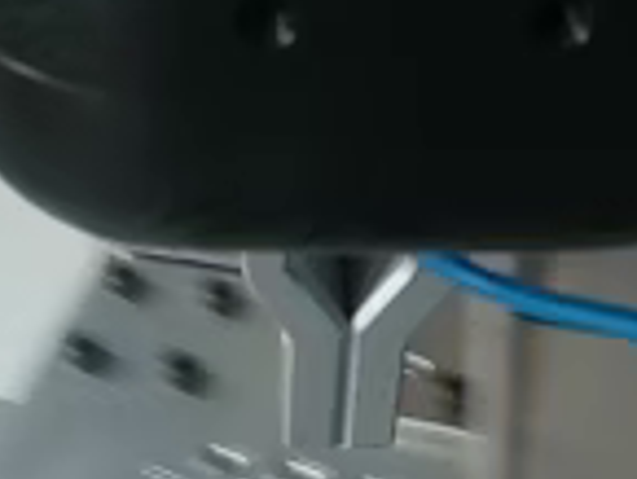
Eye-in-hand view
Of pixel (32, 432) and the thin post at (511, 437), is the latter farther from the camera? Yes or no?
No

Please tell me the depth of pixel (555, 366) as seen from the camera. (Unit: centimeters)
35.2 cm.

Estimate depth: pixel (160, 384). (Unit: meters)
Roughly 0.354 m.

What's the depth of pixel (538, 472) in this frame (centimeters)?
It's about 32.6 cm away.

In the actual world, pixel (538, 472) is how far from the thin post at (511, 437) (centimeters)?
My estimate is 5.2 cm.

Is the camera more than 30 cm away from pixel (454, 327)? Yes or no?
Yes

